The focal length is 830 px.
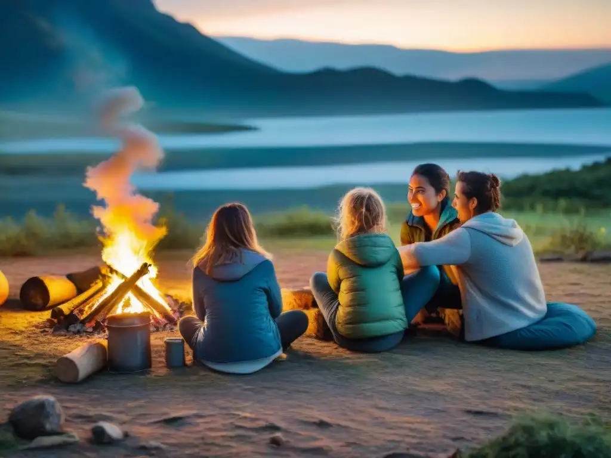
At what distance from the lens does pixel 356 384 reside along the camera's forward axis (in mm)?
5215

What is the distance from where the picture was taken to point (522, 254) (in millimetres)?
6043

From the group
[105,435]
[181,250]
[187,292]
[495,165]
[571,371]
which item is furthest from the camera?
[495,165]

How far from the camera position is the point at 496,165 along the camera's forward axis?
16203 millimetres

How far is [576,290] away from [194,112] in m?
10.3

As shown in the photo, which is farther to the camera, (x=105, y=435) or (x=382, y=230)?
(x=382, y=230)

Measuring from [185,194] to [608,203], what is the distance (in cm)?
827

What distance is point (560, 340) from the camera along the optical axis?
608 cm

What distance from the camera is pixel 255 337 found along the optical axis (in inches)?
215

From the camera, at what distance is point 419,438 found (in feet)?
13.9

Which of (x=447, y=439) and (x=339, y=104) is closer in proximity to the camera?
(x=447, y=439)

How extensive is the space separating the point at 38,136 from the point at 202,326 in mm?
11535

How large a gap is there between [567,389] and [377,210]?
1.73 meters

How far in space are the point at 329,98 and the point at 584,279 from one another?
874cm

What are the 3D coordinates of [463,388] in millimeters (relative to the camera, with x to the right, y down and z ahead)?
(974, 981, 5133)

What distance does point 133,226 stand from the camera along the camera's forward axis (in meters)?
7.26

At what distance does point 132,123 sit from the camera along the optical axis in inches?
312

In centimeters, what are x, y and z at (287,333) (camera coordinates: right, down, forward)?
(-12, 73, 586)

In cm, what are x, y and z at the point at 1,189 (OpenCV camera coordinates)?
(-588, -77, 1614)

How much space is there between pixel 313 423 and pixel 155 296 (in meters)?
2.99

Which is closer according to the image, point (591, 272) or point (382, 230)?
point (382, 230)

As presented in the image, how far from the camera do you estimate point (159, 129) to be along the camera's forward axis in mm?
16422

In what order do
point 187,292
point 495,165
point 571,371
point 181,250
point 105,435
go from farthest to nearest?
point 495,165, point 181,250, point 187,292, point 571,371, point 105,435
